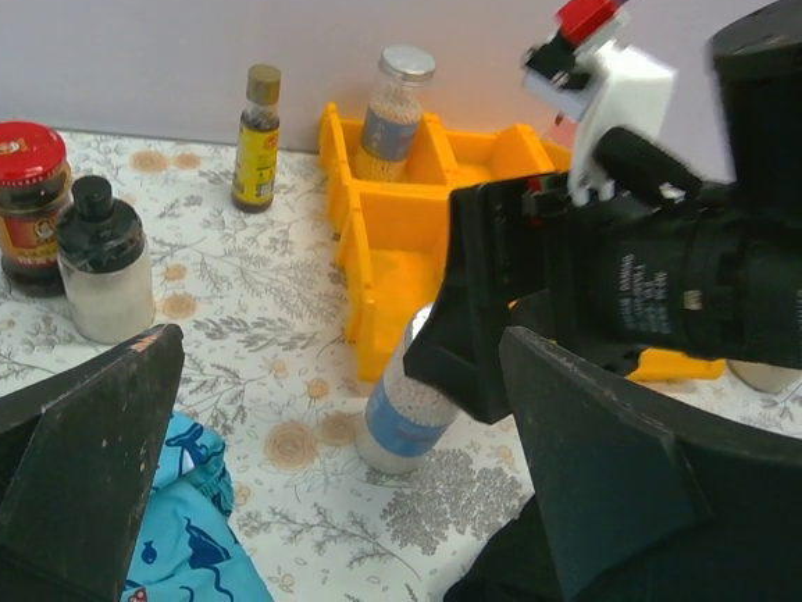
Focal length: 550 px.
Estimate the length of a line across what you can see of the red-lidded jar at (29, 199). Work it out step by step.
Physical size ≈ 14.3 cm
Endpoints: (2, 122), (62, 293)
Size in the image = √((62 − 2)² + (293 − 122)²) = 181 px
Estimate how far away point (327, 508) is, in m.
0.394
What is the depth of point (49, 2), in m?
0.527
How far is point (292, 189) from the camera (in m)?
0.614
